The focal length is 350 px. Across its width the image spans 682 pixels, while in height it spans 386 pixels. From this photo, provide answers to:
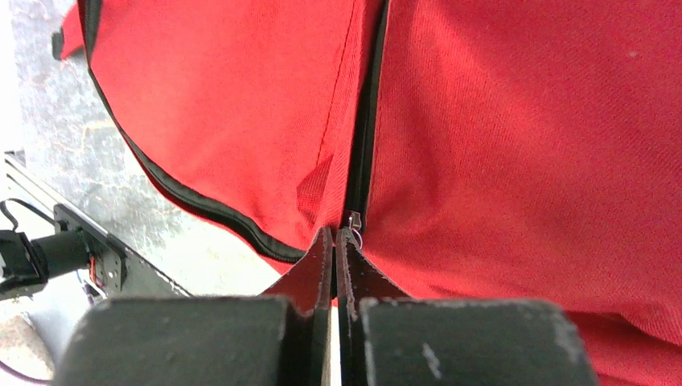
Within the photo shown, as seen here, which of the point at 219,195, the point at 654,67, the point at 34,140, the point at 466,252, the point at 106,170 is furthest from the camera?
the point at 34,140

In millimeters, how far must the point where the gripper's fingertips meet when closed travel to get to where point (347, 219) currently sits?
12

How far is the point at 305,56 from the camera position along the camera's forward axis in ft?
0.59

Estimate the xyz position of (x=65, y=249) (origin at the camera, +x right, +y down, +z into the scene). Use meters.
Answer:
(-0.401, 0.081, 0.505)

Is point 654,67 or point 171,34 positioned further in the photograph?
point 171,34

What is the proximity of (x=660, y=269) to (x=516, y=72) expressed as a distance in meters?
0.09

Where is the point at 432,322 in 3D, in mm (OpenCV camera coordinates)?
(9, 12, 33)

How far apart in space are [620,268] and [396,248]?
0.294 feet

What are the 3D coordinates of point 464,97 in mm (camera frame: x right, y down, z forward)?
(52, -40, 145)

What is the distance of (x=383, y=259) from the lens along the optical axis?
17.4cm

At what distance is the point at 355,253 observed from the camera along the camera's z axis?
0.11 meters

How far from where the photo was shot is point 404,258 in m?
0.17

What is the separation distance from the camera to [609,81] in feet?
0.41

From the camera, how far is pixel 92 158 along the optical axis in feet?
1.61

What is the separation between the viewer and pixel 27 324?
2.522ft

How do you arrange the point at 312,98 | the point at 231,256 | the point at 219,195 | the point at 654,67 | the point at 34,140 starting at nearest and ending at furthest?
the point at 654,67 < the point at 312,98 < the point at 219,195 < the point at 231,256 < the point at 34,140

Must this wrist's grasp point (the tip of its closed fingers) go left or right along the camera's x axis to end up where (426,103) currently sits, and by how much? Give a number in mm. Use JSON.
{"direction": "right", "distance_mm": 40}

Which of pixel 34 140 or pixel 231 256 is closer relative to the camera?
pixel 231 256

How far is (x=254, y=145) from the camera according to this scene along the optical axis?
205 millimetres

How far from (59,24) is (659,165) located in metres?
0.63

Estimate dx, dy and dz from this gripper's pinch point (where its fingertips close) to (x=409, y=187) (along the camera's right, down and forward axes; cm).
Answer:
(3.5, -2.0, 1.6)

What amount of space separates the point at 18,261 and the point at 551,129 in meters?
0.60

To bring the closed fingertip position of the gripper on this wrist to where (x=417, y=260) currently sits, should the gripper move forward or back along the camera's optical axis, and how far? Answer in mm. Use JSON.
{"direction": "forward", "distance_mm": 20}

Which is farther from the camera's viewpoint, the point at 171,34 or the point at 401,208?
the point at 171,34

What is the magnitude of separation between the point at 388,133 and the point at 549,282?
0.315 ft

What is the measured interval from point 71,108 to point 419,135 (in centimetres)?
54.7

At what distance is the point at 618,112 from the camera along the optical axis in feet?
0.41
